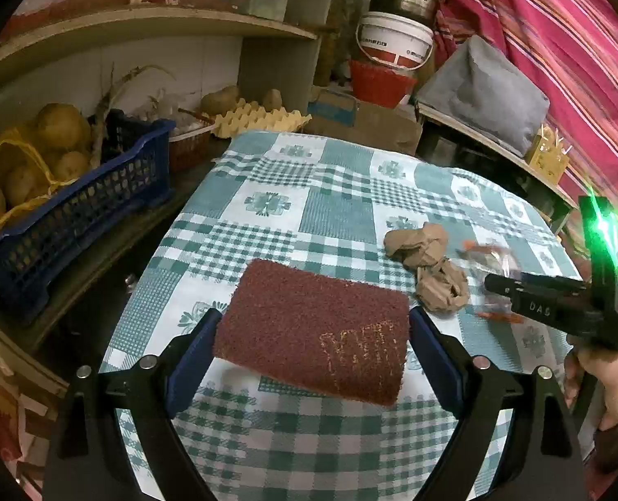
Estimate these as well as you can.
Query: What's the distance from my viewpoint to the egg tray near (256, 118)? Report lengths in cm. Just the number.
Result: 60.1
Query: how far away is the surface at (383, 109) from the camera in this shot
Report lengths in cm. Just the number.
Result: 63.4
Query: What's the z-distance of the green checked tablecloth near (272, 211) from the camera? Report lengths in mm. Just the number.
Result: 260
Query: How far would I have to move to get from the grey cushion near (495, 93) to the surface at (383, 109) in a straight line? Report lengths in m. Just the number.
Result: 0.466
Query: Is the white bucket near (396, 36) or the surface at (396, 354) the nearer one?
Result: surface at (396, 354)
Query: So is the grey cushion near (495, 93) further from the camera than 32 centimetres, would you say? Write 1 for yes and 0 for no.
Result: 1
